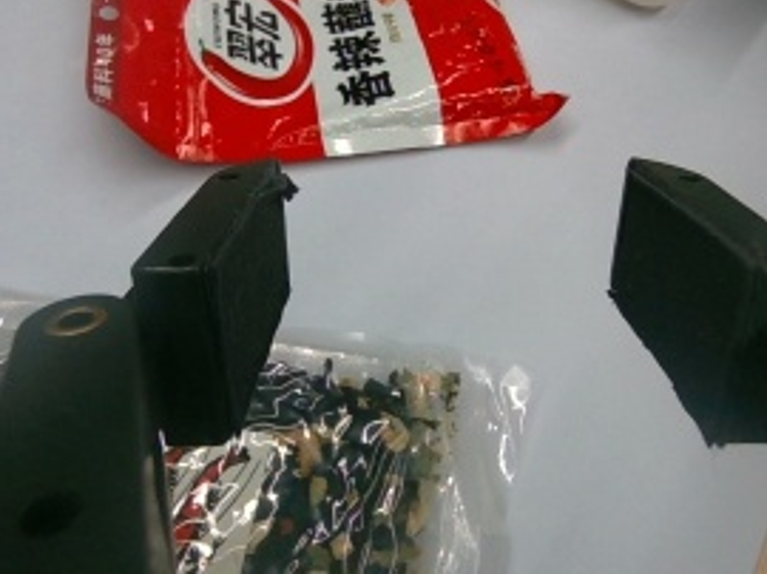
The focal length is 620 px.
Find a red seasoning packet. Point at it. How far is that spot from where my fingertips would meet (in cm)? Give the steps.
Where the fingertips would meet: at (441, 206), depth ≈ 10.8 cm
Red seasoning packet: at (279, 52), depth ≈ 31.3 cm
Ahead = object depth − fingertip depth = 31.3 − 10.8 = 20.5 cm
Right of the fingertips ≈ -7.3 cm
Down from the fingertips ≈ -8.7 cm
Total distance = √(ahead² + right² + down²) = √(20.5² + (-7.3)² + (-8.7)²) = 23.4 cm
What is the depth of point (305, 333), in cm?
24.0
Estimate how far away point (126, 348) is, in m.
0.069
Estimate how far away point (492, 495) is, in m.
0.217
